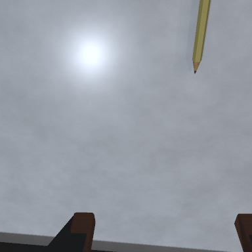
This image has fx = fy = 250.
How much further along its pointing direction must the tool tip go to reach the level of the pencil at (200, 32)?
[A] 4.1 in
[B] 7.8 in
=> [B]
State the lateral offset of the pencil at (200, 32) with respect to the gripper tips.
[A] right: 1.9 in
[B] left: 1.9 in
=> [A]
